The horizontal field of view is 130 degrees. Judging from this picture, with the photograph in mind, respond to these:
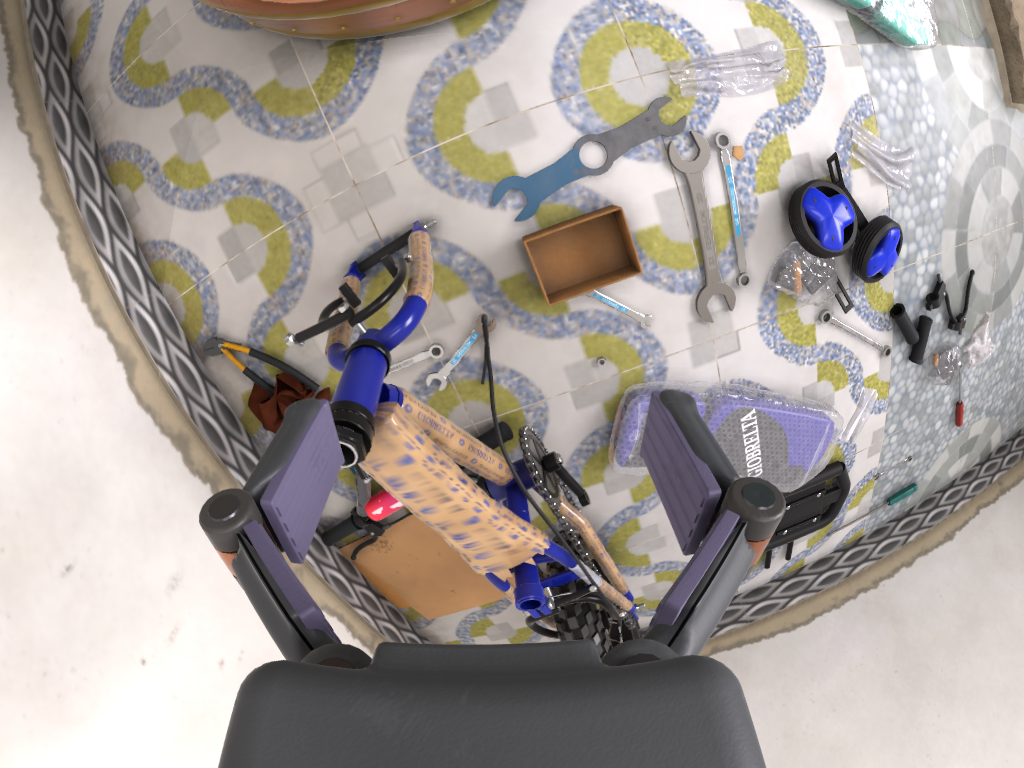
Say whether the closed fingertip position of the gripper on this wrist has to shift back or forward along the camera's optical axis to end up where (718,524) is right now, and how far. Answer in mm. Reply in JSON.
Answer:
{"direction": "back", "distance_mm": 51}

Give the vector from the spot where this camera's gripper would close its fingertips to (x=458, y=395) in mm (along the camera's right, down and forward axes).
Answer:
(-75, 4, 548)

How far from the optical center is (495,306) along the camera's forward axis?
0.618 meters

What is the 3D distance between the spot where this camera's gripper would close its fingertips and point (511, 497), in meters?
0.460

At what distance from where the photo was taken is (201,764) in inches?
13.07

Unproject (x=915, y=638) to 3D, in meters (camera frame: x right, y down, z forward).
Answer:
(0.949, 0.598, 0.628)

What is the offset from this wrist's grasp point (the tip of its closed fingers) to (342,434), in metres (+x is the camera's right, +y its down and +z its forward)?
(-0.107, 0.021, 0.150)

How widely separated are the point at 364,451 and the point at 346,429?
0.83 inches

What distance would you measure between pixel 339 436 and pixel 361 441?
1.6 centimetres

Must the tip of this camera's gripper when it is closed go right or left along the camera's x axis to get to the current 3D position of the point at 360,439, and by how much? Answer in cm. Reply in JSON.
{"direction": "left", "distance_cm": 9.6}

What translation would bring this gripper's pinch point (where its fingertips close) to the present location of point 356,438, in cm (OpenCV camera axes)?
(-9.8, 2.4, 15.4)

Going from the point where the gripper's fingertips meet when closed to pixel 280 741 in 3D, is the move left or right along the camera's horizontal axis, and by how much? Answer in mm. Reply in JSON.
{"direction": "left", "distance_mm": 21}

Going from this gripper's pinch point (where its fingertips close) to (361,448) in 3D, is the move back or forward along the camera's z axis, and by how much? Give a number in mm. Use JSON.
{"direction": "forward", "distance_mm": 158}

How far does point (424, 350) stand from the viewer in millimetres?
647

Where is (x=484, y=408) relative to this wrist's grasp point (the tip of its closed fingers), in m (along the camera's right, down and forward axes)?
(-0.036, 0.025, 0.559)

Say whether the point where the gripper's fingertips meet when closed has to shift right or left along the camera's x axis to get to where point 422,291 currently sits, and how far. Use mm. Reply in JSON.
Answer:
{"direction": "left", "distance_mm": 78}

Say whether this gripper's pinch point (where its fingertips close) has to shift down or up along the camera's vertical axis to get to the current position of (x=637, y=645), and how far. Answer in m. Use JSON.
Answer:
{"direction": "down", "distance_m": 0.029}

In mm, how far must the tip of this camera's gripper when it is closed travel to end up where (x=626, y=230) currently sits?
465

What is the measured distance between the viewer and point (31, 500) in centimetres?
28.5
